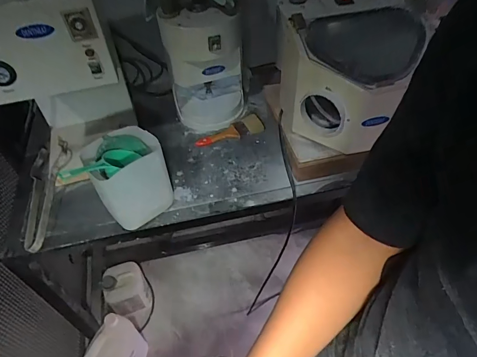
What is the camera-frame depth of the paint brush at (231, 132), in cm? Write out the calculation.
Edges: (197, 146), (258, 116)
Actual size across the view ~ 19.5 cm
Size in pixels = sqrt((258 - 197)**2 + (146 - 116)**2) = 68 px
Focal length ~ 350 px
Distance = focal length * actual size / size in pixels = 350 * 19.5 / 68 = 100.4 cm
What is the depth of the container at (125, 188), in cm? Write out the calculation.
Edges: (110, 131), (155, 217)
Actual size across the view ~ 21.8 cm
Size in pixels = sqrt((155 - 110)**2 + (217 - 131)**2) = 97 px
Distance = focal length * actual size / size in pixels = 350 * 21.8 / 97 = 78.7 cm
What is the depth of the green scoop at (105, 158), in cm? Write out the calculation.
Edges: (62, 179), (131, 135)
Actual size across the view ~ 17.3 cm
Size in pixels = sqrt((131 - 62)**2 + (179 - 135)**2) = 82 px
Distance = focal length * actual size / size in pixels = 350 * 17.3 / 82 = 73.8 cm
